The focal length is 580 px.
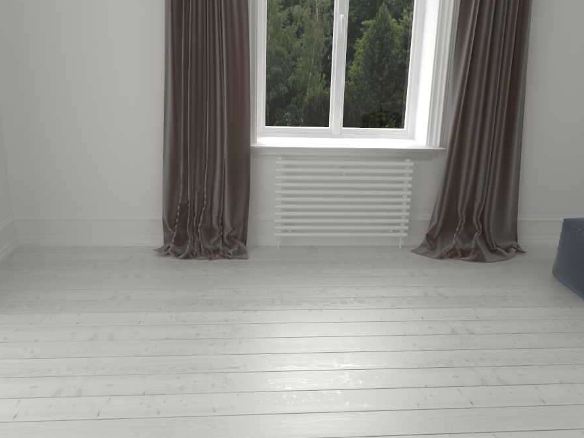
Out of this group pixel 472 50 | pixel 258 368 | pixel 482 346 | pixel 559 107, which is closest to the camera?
pixel 258 368

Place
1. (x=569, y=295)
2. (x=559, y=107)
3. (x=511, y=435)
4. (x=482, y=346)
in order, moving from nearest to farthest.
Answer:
(x=511, y=435)
(x=482, y=346)
(x=569, y=295)
(x=559, y=107)

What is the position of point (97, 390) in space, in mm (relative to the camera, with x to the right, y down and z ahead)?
(-745, 656, 2235)

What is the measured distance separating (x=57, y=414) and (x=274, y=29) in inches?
107

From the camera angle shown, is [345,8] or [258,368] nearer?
[258,368]

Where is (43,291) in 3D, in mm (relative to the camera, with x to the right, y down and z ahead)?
(-1313, 383, 3096)

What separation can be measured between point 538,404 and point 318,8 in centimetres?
276

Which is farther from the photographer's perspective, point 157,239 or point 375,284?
point 157,239

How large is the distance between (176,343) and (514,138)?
2.47m

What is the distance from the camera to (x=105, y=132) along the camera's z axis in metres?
3.61

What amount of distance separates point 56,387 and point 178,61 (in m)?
1.98

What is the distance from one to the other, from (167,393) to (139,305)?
0.82 m

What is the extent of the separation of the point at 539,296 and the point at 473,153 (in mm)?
986

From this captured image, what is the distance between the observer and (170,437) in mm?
1975

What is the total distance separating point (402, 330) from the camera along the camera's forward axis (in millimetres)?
2768

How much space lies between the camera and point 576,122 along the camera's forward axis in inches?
151

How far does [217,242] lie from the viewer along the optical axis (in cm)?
367

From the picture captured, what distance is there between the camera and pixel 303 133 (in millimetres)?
4042

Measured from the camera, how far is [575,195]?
157 inches

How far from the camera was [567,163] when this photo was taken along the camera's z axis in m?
3.90

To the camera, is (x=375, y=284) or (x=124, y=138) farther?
(x=124, y=138)

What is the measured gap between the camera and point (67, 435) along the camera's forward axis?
1976 mm

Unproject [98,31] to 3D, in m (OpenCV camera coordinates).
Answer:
(-1.14, -1.10, 3.44)
